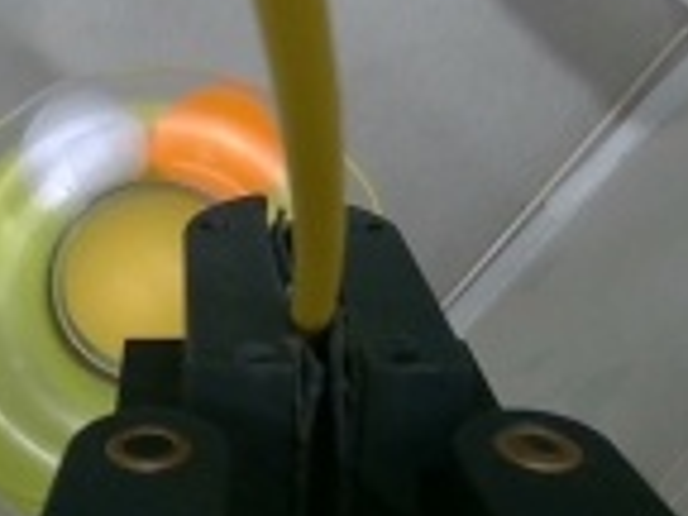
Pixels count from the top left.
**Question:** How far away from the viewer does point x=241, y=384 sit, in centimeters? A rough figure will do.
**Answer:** 8 centimeters

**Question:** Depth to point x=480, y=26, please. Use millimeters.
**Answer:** 371 millimeters

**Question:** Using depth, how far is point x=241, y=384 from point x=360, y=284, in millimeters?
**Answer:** 17 millimeters

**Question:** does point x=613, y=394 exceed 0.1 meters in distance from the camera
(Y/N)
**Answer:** Y

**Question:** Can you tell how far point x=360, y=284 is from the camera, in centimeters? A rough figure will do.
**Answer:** 9 centimeters

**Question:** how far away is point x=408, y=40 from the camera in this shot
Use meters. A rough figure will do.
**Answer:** 0.36 meters

